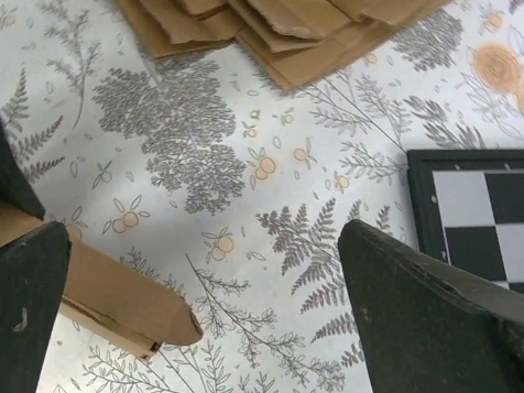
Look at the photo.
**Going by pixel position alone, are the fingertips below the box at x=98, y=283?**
No.

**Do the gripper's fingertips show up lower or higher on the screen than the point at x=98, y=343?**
Higher.

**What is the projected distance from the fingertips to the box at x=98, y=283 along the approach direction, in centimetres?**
1.0 centimetres.

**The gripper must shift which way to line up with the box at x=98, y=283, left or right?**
Left.

